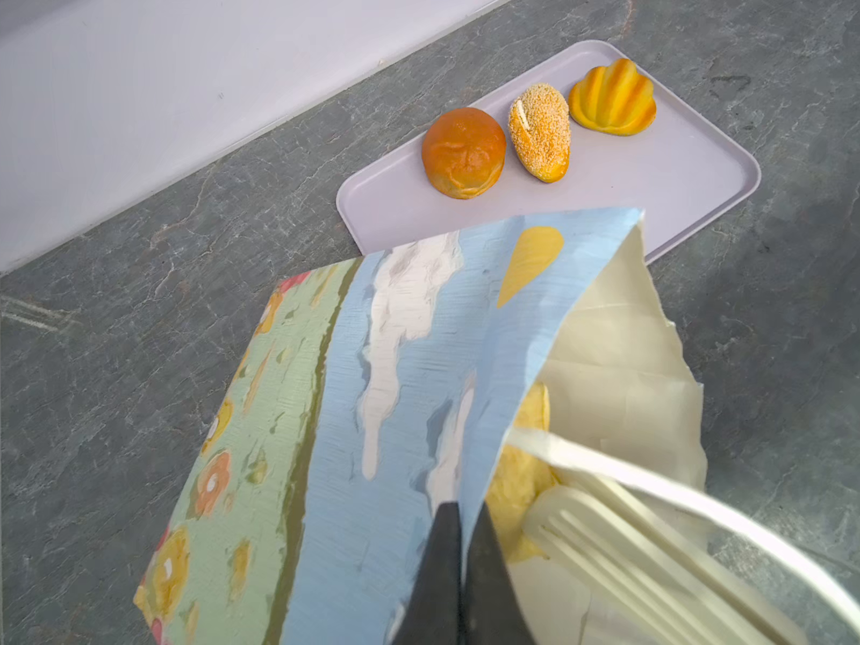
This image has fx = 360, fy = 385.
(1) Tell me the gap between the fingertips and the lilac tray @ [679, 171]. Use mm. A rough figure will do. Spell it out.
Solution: Four hundred eighteen millimetres
